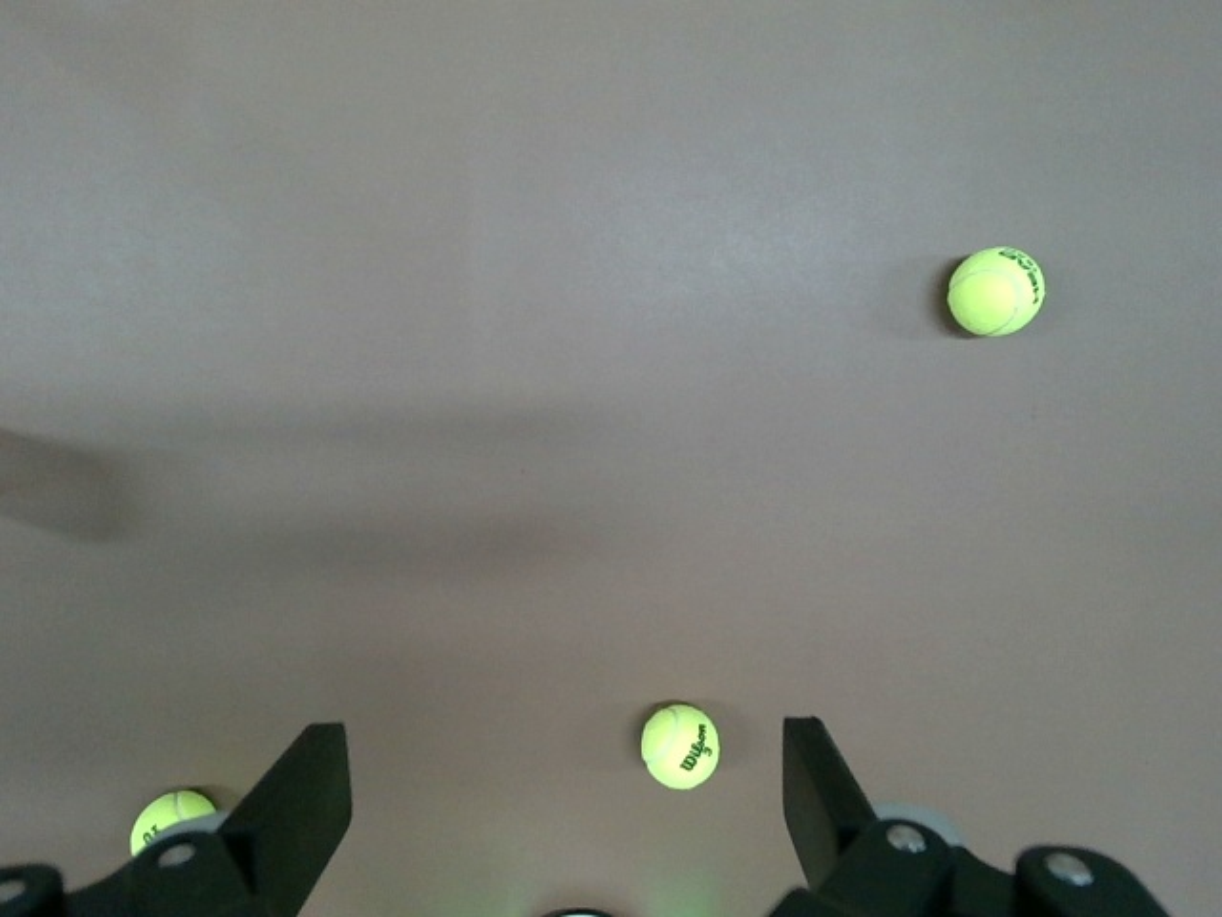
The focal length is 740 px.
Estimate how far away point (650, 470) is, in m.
0.62
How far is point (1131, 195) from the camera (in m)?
0.57
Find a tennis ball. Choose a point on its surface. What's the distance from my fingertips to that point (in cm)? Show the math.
Where the fingertips would meet: pixel (566, 730), depth ≈ 16.4 cm
Tennis ball: pixel (995, 297), depth ≈ 53.7 cm
Ahead = object depth − fingertip depth = 53.7 − 16.4 = 37.3 cm
Right of the fingertips ≈ 28.9 cm
Down from the fingertips ≈ -18.0 cm
Distance = √(ahead² + right² + down²) = √(37.3² + 28.9² + (-18.0)²) = 50.5 cm
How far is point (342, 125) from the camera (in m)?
0.57
